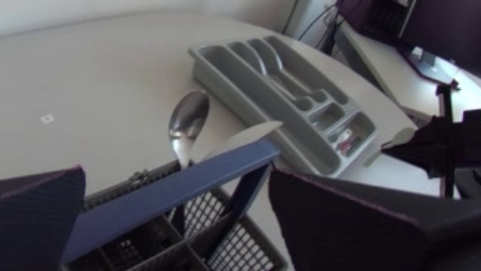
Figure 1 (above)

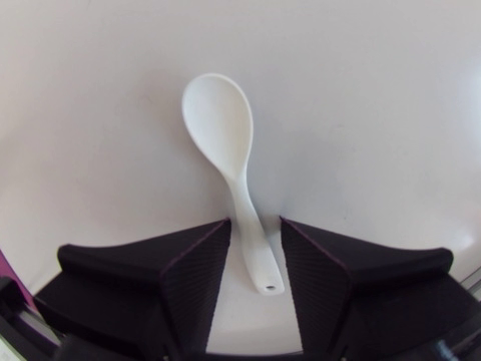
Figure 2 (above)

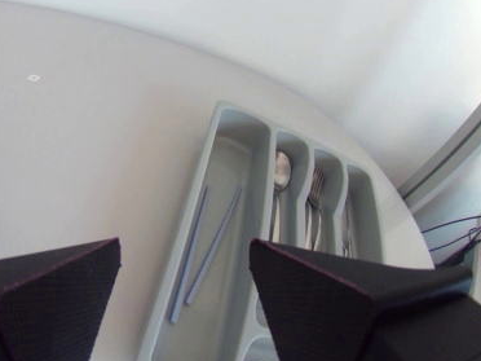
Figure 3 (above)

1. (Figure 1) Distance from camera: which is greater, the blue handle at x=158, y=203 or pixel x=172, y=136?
pixel x=172, y=136
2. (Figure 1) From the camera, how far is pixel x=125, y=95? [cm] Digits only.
54.6
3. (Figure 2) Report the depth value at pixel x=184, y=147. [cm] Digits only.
10.1
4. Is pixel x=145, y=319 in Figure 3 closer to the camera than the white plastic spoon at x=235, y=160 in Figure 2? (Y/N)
N
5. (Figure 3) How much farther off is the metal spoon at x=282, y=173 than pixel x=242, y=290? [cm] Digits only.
14.7
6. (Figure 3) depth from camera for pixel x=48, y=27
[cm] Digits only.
44.7
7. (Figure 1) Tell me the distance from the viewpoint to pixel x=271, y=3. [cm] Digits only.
130.3
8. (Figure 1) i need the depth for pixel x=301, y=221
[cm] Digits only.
9.2
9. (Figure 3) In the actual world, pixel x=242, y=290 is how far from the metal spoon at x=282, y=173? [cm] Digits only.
19.8
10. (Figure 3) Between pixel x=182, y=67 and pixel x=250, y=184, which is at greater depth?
pixel x=182, y=67
